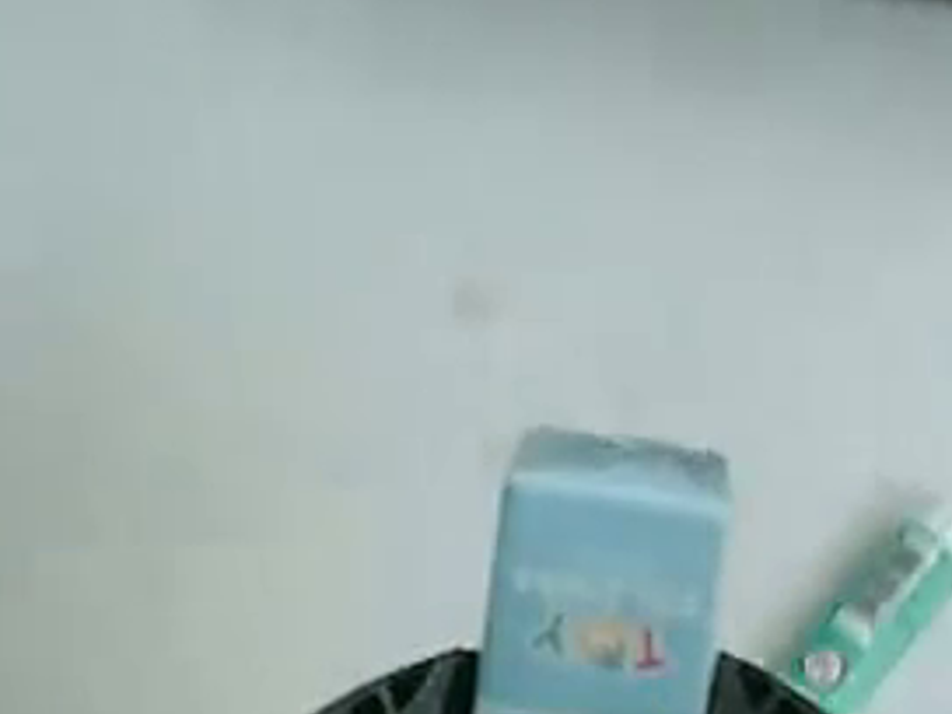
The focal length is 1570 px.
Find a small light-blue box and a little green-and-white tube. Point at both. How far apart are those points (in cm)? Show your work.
Small light-blue box: pixel (607, 558), depth ≈ 12.6 cm
Little green-and-white tube: pixel (869, 610), depth ≈ 35.5 cm
Gap across the image ≈ 6.4 cm
Depth gap = 35.5 − 12.6 = 22.9 cm
Distance = √(gap across the image² + depth gap²) = √(6.4² + 22.9²) = 23.8 cm
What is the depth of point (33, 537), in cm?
38.0
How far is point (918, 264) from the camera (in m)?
0.398
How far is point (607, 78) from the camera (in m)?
0.420
